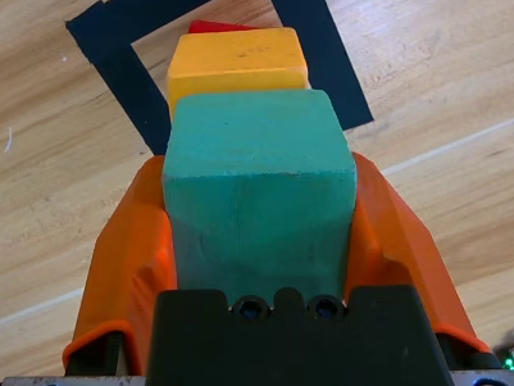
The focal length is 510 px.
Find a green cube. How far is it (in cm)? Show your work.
Location: (255, 178)
Opposite edges: (166, 201), (357, 192)
Span in pixels = sqrt((357 - 166)**2 + (201 - 192)**2) = 191 px
True span ~ 4.1 cm
Depth = focal length * true span / span in pixels = 510 * 4.1 / 191 = 10.9 cm
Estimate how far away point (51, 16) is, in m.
0.214
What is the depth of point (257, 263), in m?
0.118
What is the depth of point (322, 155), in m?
0.110
